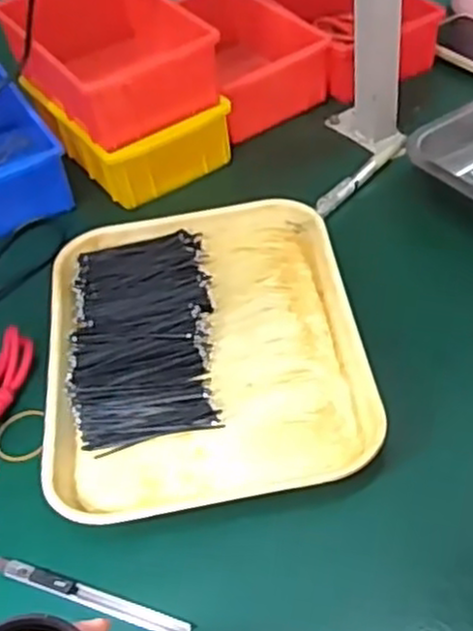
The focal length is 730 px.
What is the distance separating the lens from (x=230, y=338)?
57.8 cm

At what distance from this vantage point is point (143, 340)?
571 mm

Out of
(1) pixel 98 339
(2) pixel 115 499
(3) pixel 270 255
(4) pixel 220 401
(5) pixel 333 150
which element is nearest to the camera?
(2) pixel 115 499

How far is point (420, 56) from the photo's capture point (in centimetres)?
82.6

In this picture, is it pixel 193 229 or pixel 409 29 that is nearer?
pixel 193 229

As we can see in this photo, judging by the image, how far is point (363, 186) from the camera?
27.40 inches

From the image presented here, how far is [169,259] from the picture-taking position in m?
0.63

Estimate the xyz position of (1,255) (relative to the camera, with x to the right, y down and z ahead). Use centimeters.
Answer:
(-20.9, -4.9, 69.8)

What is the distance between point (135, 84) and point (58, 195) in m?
0.13

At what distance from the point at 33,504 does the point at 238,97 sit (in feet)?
1.47

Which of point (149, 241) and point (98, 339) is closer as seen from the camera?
point (98, 339)

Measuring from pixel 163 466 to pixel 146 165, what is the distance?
31.8 centimetres

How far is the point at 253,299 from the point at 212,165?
0.637ft

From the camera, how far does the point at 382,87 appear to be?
713mm

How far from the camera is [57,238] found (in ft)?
2.33

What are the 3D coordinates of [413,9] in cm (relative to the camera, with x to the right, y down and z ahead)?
(18.5, -30.8, 80.4)

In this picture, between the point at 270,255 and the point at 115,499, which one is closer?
the point at 115,499

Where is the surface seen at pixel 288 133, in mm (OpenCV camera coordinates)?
(56, -180, 786)

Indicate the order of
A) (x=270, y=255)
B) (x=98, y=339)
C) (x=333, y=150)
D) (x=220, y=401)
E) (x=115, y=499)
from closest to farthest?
(x=115, y=499), (x=220, y=401), (x=98, y=339), (x=270, y=255), (x=333, y=150)

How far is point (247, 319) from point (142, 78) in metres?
0.23

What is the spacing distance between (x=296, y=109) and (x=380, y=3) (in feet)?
0.49

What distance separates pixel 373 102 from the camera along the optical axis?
0.72 m

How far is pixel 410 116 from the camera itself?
79.6 centimetres
